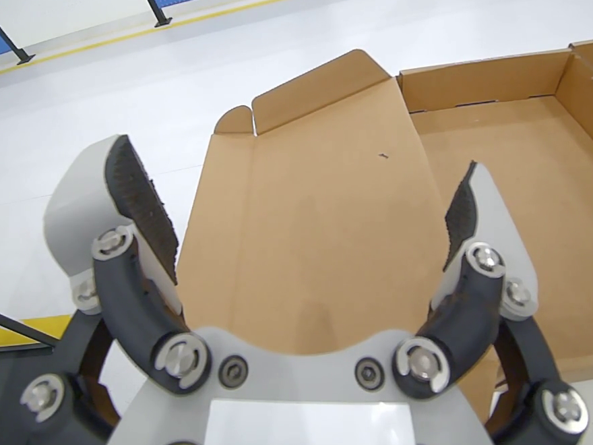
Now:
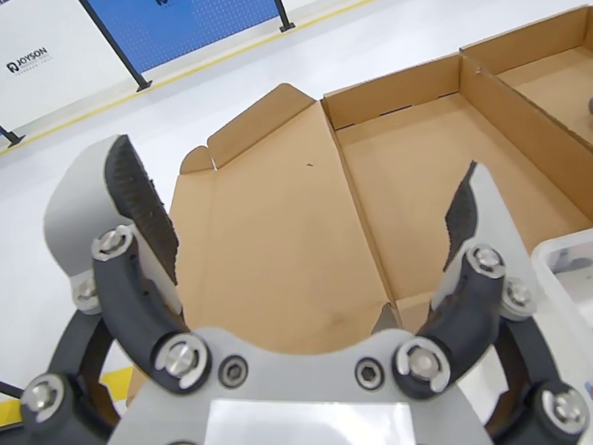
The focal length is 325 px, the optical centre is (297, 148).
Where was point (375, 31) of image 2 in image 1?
[417, 4]
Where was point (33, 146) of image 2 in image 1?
[43, 67]
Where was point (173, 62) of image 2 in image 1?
[197, 1]
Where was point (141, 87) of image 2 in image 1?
[160, 23]
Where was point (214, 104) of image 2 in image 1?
[235, 55]
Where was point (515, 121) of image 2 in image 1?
out of view
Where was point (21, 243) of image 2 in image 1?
[23, 166]
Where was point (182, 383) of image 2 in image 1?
on the gripper
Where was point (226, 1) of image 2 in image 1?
out of view
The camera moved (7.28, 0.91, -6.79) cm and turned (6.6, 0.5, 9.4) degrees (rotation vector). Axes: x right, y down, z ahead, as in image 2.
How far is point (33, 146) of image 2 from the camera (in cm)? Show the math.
Same point in image 1: (43, 67)
Lens distortion: too large to triangulate
Depth by eye ≈ 275.9 cm
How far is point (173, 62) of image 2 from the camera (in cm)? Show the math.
Same point in image 1: (197, 1)
Lens distortion: small
Corrected for the turn = (197, 1) rotated by (-6.6, -0.5, -9.4) degrees = (179, 61)
Shift in x = 179 - 173 = 6 px, too small to triangulate
Depth by eye ≈ 302.7 cm
